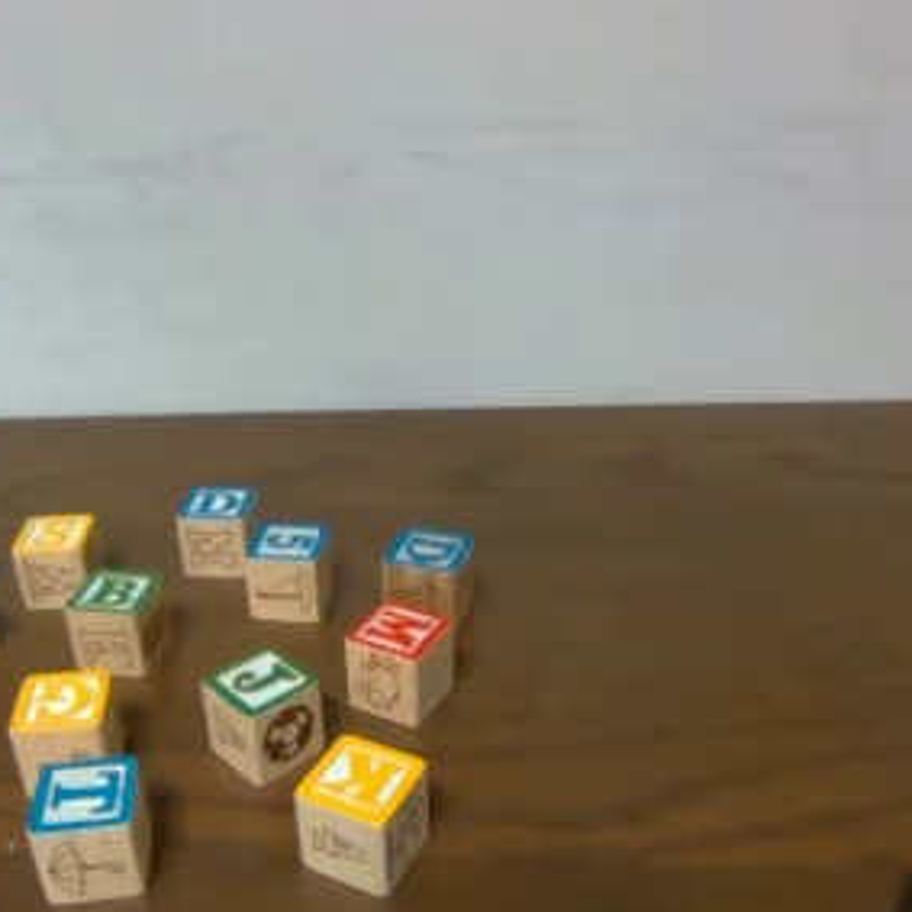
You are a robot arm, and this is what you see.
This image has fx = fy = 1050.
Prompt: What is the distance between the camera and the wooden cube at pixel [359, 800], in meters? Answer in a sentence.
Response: It's about 0.30 metres away.

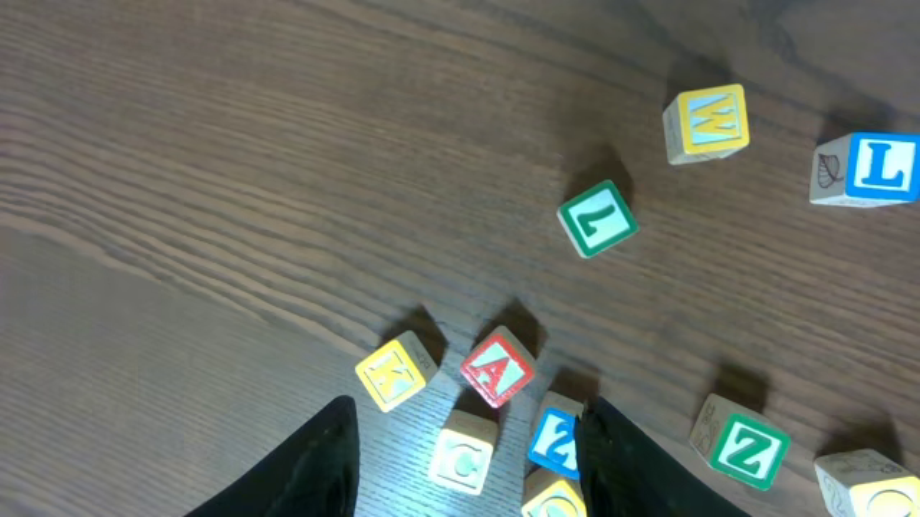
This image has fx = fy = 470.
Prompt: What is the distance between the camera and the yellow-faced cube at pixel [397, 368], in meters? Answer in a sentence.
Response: It's about 0.25 metres away.

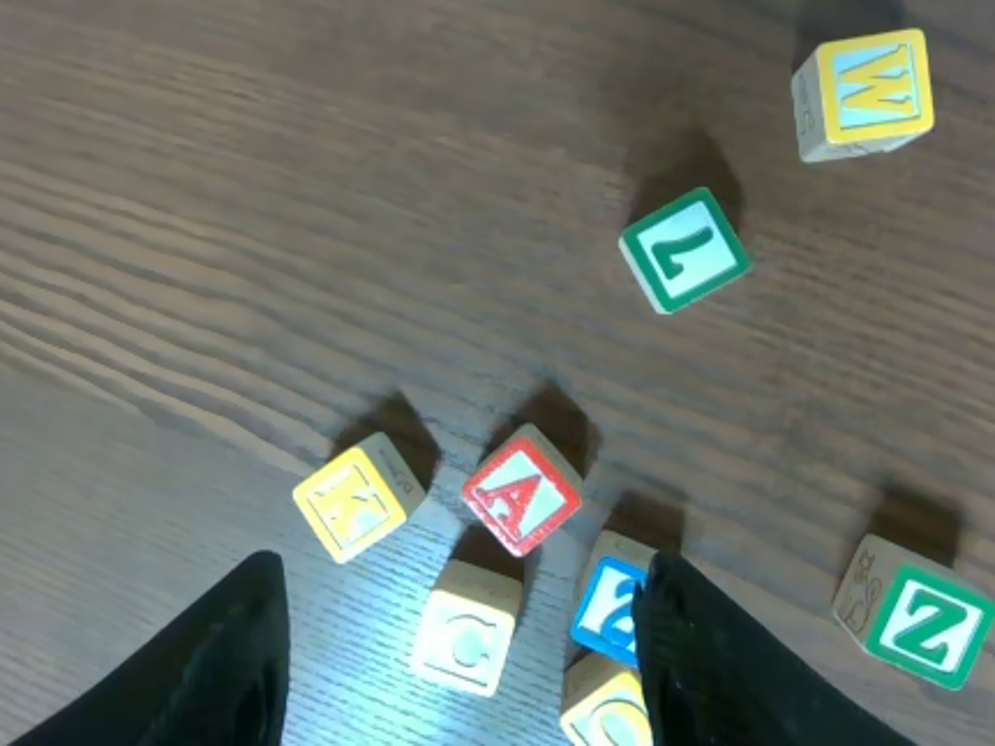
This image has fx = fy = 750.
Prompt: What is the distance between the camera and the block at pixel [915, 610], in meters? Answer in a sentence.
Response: It's about 0.22 metres away.

